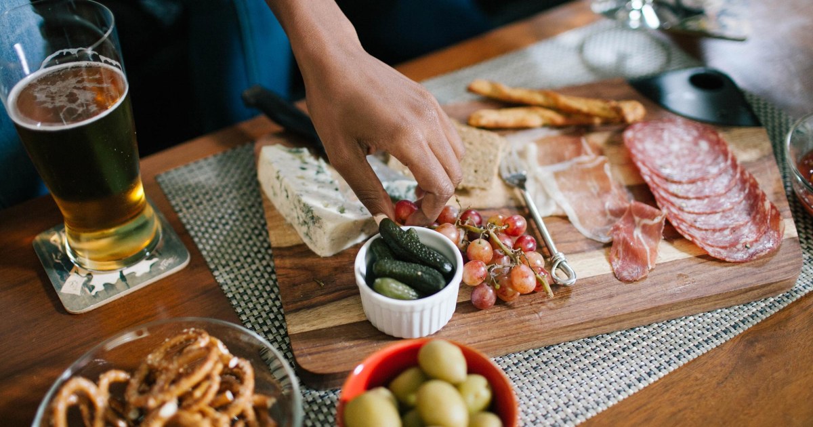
Determine the physical width of the bunch of red grapes near x=489, y=252. 73mm
Next: overall length of the glass coaster near x=111, y=282. 107mm
I want to know how far the metal serving fork near x=517, y=181 is from the camera. 728mm
what depth is the thin breadstick near x=561, y=102 at 799mm
